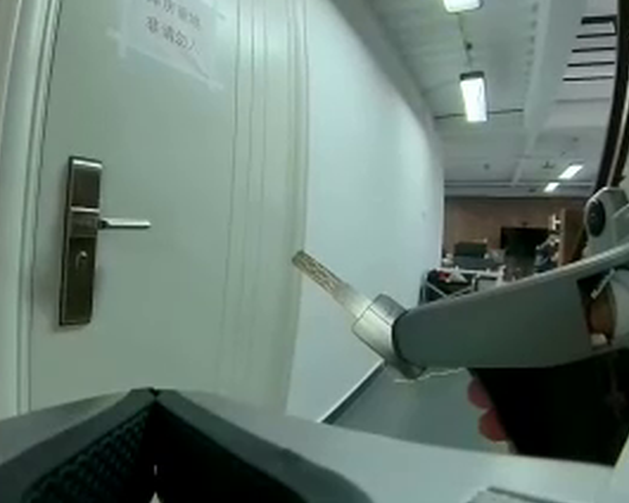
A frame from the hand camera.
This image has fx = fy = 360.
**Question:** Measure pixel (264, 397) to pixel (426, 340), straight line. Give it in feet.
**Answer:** Approximately 4.1 feet.

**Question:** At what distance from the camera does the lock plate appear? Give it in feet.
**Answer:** Approximately 1.8 feet.

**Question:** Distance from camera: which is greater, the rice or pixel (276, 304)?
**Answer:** No rice in view.

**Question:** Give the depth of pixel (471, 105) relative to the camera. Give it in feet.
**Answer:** Approximately 10.2 feet.

